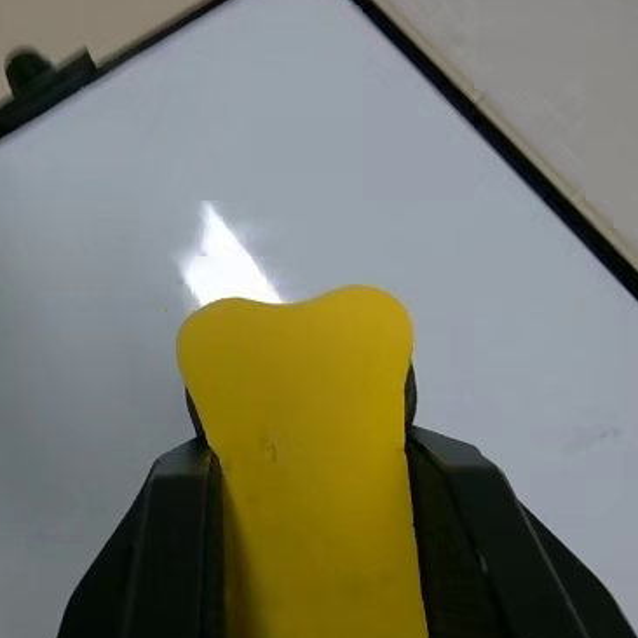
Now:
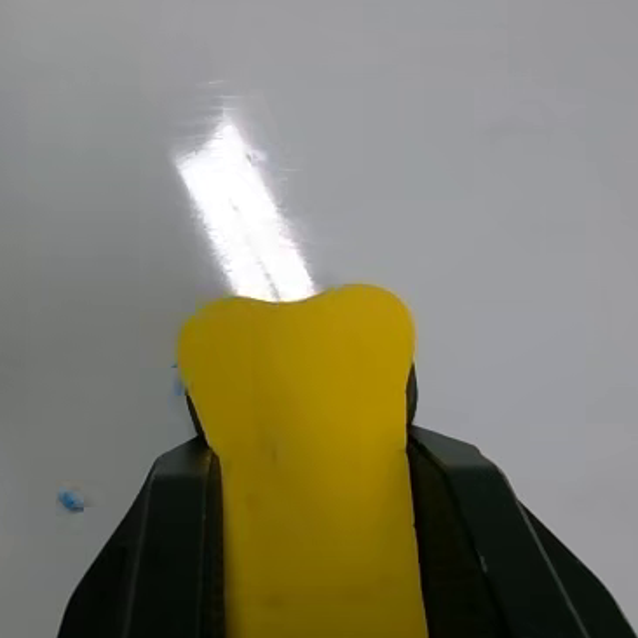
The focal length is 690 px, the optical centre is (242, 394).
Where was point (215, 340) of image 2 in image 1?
moved
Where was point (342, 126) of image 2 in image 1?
hidden
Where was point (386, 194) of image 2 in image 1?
hidden
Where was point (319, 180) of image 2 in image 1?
hidden
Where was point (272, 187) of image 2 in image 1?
hidden
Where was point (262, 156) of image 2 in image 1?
hidden
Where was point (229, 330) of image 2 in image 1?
moved
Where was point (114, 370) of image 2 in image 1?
hidden
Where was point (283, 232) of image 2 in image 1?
hidden
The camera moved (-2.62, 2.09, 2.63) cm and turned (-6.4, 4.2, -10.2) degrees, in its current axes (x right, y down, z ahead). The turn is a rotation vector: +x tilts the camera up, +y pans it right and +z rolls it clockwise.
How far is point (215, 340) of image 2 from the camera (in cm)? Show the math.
In image 1: it moved, so can't triangulate
Estimated depth ≈ 9.4 cm
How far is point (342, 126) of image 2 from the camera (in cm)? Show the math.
In image 1: hidden, so can't triangulate
Estimated depth ≈ 13.7 cm
